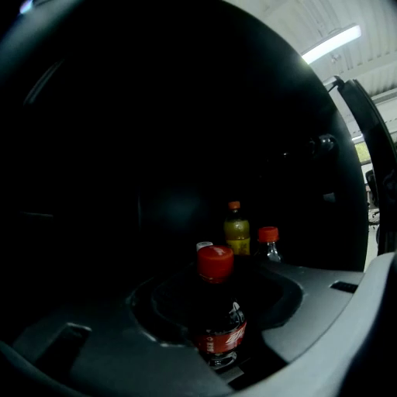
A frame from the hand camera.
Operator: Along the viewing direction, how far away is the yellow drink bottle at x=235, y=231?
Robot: around 0.25 m
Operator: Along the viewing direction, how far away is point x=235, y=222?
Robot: around 0.25 m
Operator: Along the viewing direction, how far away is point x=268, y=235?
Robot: around 0.14 m
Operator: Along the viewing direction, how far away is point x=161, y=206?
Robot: around 0.29 m
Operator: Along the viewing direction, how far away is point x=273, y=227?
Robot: around 0.15 m
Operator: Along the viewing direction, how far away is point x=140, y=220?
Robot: around 0.28 m
